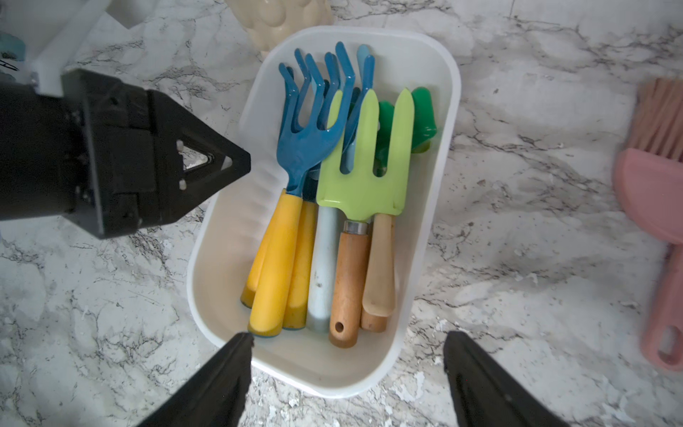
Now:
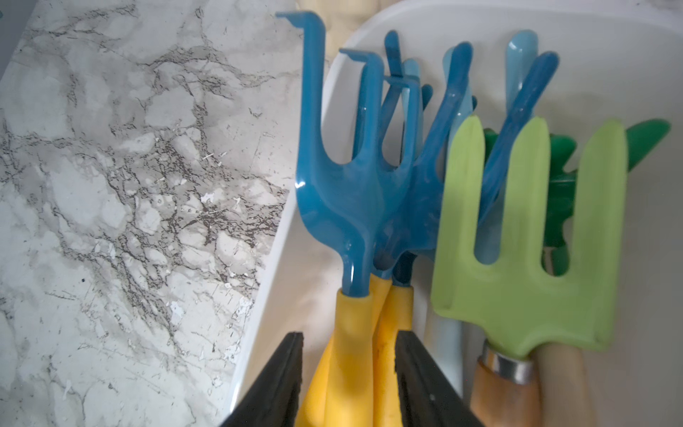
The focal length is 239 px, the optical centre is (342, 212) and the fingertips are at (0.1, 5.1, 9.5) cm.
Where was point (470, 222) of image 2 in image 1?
[338, 151]
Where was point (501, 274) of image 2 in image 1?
[353, 179]
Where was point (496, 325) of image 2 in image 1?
[347, 203]
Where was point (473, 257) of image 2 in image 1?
[339, 171]
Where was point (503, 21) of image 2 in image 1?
[353, 40]
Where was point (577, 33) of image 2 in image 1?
[386, 43]
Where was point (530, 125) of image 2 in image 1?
[368, 94]
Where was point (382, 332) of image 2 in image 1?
[300, 225]
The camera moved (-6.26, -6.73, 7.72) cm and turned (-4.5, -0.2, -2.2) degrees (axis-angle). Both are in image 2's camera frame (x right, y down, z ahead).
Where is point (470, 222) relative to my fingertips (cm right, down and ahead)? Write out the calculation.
In image 1: (338, 151)
Lens distortion: small
Without the rotation = (338, 151) rotated by (4.5, 0.2, 2.2) degrees = (342, 130)
Shift in x = 342 - 470 = -128 px
Pixels from centre = 342 - 342 = 0 px
Depth = (focal length * move right - pixels from centre * move ahead) / shift = (239 * (-6.26) - 0 * 7.72) / (-128) = (-1496.14 - 0) / (-128) = -1496.14 / (-128) = 11.7 cm
Right of the camera = (x - centre x) * depth / focal length = (470 - 342) * 11.7 / 239 = 6.3 cm
Down from the camera = (y - centre y) * depth / focal length = (222 - 212) * 11.7 / 239 = 0.5 cm
From the fingertips = (right, down, depth) - fingertips = (6.3, 0.5, 11.7) - (0.1, 5.1, 9.5) = (6.2, -4.6, 2.2) cm
Between the fingers? no
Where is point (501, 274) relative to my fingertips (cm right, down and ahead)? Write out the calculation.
In image 1: (353, 179)
Lens distortion: small
Without the rotation = (353, 179) rotated by (4.5, 0.2, 2.2) degrees = (356, 160)
Shift in x = 356 - 501 = -145 px
Pixels from centre = 356 - 342 = 14 px
Depth = (focal length * move right - pixels from centre * move ahead) / shift = (239 * (-6.26) - 14 * 7.72) / (-145) = (-1496.14 - 108.08) / (-145) = -1604.22 / (-145) = 11.1 cm
Right of the camera ≈ 7.4 cm
Down from the camera ≈ 2.7 cm
From the fingertips = (right, down, depth) - fingertips = (7.4, 2.7, 11.1) - (0.1, 5.1, 9.5) = (7.3, -2.4, 1.6) cm
Between the fingers? no
